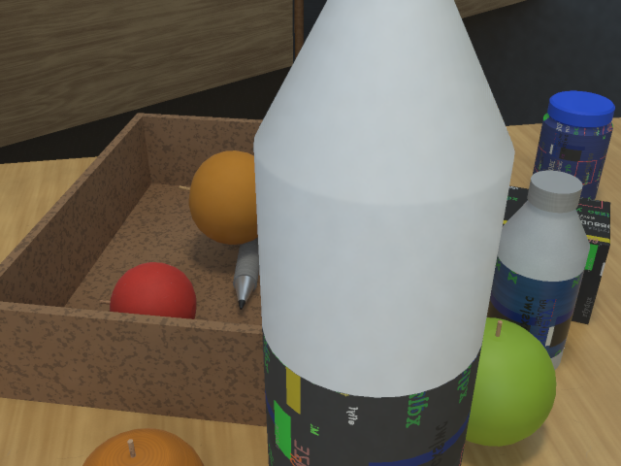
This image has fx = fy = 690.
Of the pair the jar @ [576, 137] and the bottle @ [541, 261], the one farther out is the jar.
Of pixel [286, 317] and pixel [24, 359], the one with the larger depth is pixel [24, 359].
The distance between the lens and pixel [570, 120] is sixty-one centimetres.
